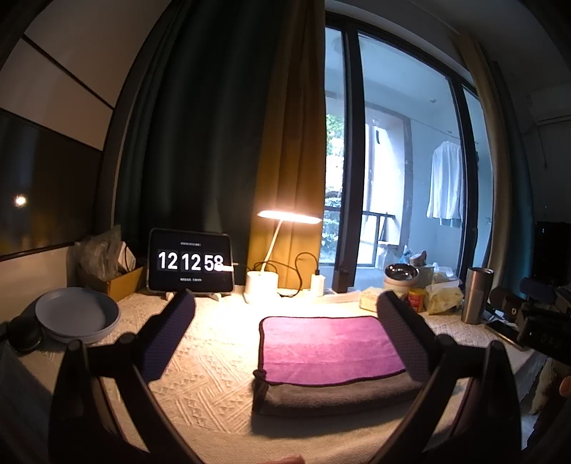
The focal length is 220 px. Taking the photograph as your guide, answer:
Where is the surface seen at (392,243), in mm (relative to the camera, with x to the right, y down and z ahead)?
(1311, 165, 2413)

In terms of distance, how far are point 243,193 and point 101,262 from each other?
46.3 cm

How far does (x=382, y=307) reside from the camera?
0.095 m

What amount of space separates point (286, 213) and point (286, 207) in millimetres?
164

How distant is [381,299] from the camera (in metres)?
0.097

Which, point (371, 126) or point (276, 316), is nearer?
point (276, 316)

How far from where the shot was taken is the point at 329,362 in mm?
322

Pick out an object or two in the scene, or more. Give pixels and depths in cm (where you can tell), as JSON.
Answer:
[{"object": "white textured tablecloth", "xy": [214, 357], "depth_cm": 31.0}, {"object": "lit desk lamp", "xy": [264, 282], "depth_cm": 62.0}, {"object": "folded towel", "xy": [328, 348], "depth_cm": 37.1}, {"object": "tablet clock", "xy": [191, 261], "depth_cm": 57.6}, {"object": "grey plate", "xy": [76, 314]}]

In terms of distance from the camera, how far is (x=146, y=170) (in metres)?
0.589

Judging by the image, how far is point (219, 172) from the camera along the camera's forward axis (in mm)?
614

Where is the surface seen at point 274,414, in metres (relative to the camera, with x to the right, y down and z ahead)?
(-0.011, 0.221, 0.193)

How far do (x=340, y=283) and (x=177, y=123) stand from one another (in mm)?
731

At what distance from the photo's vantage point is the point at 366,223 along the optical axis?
8.595 feet

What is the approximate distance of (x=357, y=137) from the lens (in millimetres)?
804

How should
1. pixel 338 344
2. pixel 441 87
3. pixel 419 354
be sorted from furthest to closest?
pixel 441 87 → pixel 338 344 → pixel 419 354

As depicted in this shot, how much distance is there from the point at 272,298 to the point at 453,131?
7.835 ft

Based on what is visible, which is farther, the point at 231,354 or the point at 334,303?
the point at 334,303

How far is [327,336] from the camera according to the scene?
420 millimetres
